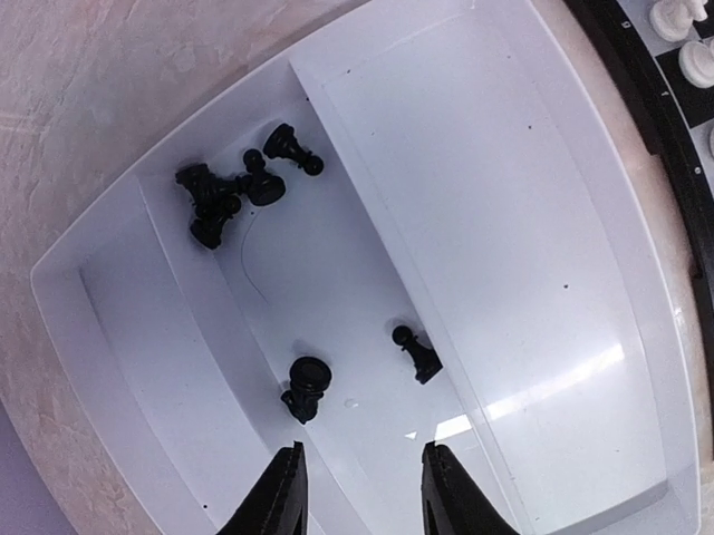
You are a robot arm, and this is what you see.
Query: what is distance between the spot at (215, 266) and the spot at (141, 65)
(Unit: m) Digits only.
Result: 0.124
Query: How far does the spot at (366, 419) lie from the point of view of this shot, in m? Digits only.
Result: 0.168
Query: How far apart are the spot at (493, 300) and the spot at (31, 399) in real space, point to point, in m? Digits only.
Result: 0.358
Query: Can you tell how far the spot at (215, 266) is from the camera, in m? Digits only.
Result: 0.172
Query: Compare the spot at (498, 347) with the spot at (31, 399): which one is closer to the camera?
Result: spot at (498, 347)
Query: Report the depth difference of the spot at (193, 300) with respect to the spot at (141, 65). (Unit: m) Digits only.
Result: -0.024
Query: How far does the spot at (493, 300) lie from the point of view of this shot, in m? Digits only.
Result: 0.150
